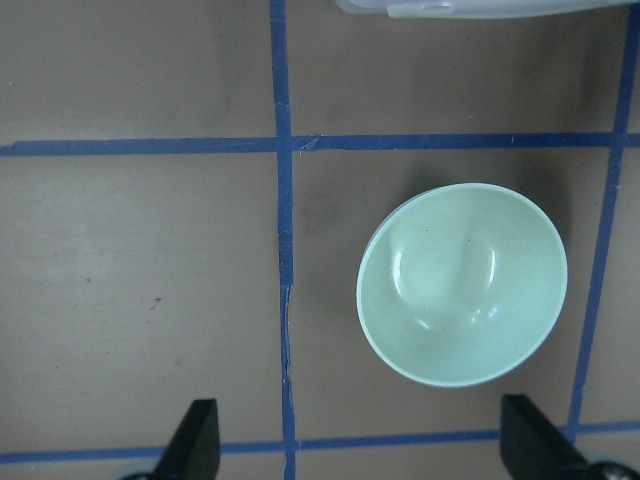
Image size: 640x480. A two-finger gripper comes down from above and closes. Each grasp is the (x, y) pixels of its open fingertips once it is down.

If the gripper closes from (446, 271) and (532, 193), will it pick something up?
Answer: Yes

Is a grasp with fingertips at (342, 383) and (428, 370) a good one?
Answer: No

